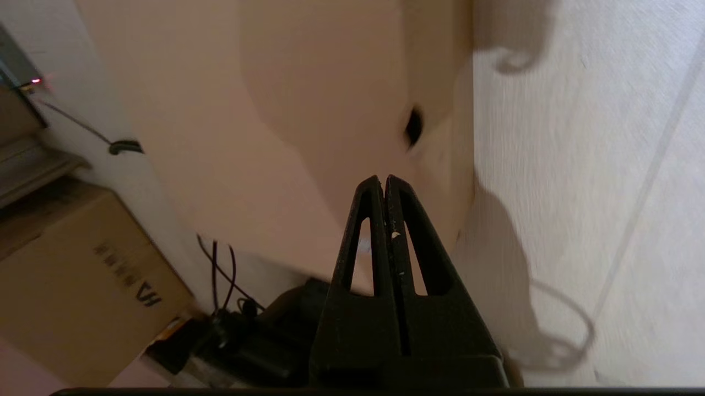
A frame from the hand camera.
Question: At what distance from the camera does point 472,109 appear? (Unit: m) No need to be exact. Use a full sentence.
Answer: Relative to the camera, point 472,109 sits at a depth of 0.34 m.

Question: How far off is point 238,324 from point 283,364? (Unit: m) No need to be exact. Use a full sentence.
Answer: The distance separating point 283,364 and point 238,324 is roughly 0.10 m.

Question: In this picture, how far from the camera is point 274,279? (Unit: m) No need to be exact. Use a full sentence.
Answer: The estimated depth of point 274,279 from the camera is 0.81 m.

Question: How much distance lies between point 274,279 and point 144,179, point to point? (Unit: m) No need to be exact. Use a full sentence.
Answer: Point 144,179 lies at a distance from point 274,279 of about 0.42 m.

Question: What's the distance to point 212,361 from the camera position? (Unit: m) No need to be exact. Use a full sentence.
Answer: In this image, the depth of point 212,361 is roughly 0.46 m.

